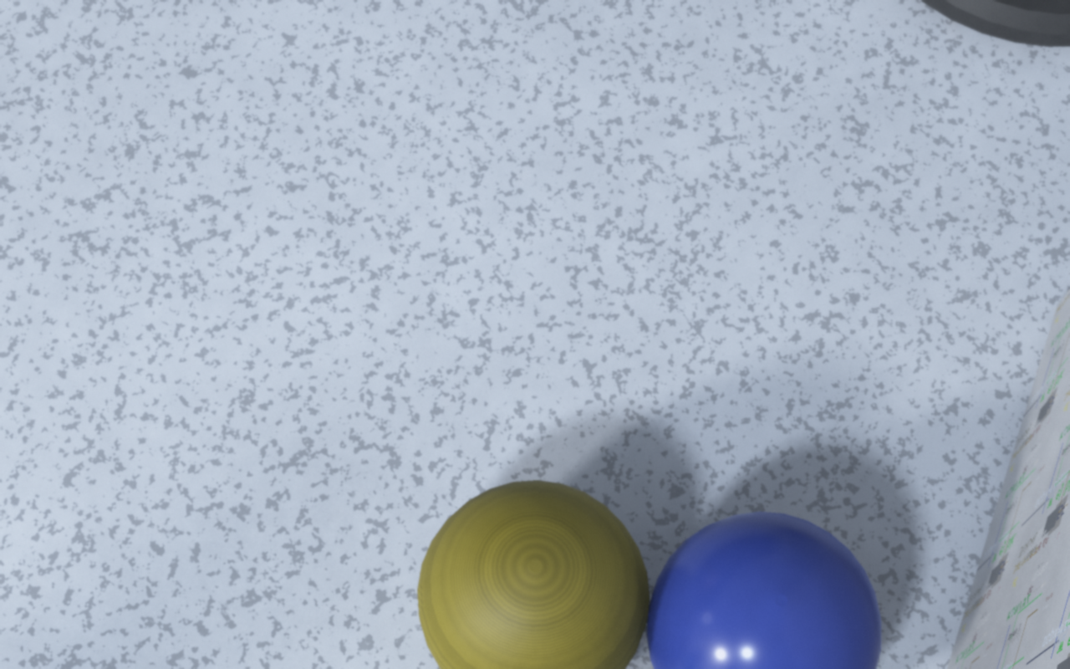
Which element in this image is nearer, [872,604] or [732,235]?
[872,604]

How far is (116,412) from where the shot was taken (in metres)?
0.54

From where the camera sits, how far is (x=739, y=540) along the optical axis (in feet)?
1.53

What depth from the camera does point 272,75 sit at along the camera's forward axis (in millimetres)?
589

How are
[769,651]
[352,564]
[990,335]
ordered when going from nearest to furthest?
[769,651] → [352,564] → [990,335]

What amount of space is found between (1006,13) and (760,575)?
0.24 m

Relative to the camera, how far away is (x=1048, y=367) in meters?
0.53

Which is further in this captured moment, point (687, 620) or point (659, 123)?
point (659, 123)

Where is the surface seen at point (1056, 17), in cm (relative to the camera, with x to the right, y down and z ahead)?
(18.1, -11.0, 58.4)

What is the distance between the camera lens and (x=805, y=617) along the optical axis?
1.478 ft

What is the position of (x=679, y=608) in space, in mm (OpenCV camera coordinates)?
(40, 75, 463)

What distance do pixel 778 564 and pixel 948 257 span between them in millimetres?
158

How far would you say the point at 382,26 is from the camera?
0.60 metres

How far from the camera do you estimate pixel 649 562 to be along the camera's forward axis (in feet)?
1.72

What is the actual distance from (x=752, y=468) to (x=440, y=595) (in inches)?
4.86

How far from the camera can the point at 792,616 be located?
0.45m

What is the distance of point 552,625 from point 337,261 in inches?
6.54

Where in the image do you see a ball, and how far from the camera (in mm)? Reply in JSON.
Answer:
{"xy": [763, 600], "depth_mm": 452}
